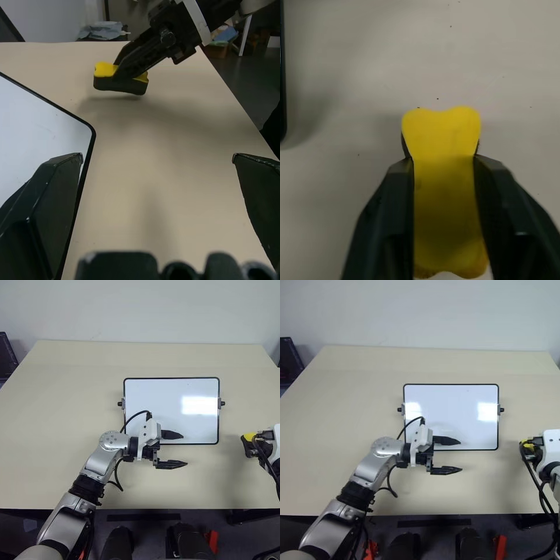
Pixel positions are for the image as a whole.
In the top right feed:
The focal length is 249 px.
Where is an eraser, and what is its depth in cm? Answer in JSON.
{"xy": [443, 175], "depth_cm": 9.6}
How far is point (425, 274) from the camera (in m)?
0.09
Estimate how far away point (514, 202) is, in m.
0.07
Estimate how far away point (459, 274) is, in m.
0.09
